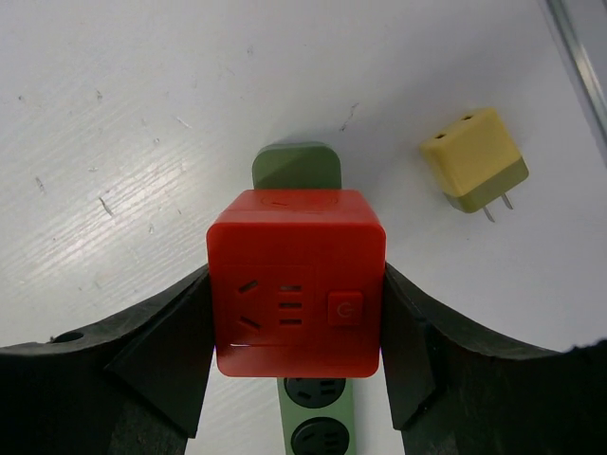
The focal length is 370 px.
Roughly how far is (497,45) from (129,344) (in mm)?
221

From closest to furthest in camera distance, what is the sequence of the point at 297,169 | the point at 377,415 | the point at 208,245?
1. the point at 208,245
2. the point at 297,169
3. the point at 377,415

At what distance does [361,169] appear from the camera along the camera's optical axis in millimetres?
210

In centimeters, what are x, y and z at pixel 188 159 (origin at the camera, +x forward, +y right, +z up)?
(20.0, -6.6, 3.6)

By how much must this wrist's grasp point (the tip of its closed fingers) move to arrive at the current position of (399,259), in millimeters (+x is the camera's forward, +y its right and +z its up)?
(78, 59, -2)

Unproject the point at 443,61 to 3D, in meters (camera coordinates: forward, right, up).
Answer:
(0.199, 0.071, 0.088)

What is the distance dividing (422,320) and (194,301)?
2.62 inches

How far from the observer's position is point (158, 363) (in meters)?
0.088

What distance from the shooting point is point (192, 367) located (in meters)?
0.111

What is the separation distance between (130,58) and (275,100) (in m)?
0.075

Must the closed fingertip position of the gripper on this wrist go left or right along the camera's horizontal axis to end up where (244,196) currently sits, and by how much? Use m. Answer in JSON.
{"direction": "left", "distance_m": 0.023}

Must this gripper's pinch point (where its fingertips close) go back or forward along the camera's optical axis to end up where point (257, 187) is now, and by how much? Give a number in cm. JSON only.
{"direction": "forward", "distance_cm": 3.0}

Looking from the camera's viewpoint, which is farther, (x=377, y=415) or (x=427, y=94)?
(x=377, y=415)

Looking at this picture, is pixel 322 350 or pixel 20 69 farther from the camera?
pixel 20 69

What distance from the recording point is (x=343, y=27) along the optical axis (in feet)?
0.622

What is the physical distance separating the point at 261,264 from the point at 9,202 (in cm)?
16.9

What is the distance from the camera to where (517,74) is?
20.4 cm

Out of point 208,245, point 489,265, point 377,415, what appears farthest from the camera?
point 377,415

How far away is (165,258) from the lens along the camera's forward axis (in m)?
0.214

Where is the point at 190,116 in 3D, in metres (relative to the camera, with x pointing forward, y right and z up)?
(0.194, -0.063, 0.057)

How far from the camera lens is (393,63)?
0.197m

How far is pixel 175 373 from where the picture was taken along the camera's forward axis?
0.098 m

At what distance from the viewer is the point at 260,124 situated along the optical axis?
0.652 ft

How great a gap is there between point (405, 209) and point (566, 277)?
123 mm

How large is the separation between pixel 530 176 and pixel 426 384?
18.8 centimetres

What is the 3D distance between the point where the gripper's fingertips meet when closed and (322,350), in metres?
0.035

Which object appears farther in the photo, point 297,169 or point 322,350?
point 297,169
